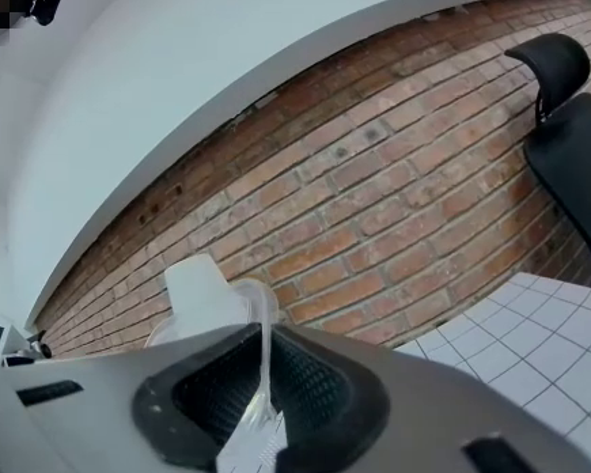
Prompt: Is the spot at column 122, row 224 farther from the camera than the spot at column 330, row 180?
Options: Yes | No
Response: Yes

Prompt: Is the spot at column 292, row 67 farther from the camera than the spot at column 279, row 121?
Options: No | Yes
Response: No

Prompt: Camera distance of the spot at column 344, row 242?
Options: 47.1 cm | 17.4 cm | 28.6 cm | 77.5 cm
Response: 47.1 cm

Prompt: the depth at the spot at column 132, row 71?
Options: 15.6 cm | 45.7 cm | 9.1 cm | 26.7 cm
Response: 45.7 cm

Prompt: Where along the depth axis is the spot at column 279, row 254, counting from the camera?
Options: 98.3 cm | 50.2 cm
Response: 50.2 cm

